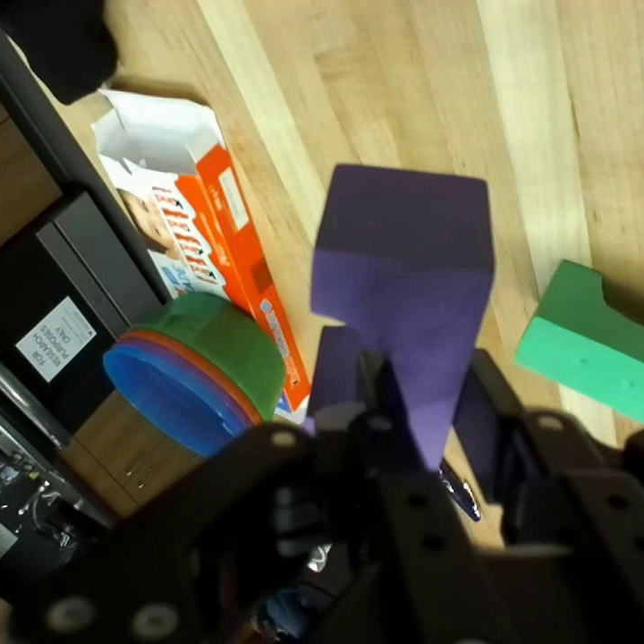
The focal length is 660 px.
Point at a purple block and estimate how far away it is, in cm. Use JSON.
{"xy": [402, 251], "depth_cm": 14.6}
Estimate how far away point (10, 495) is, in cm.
308.1
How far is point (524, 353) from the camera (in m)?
0.288
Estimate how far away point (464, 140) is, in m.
0.272
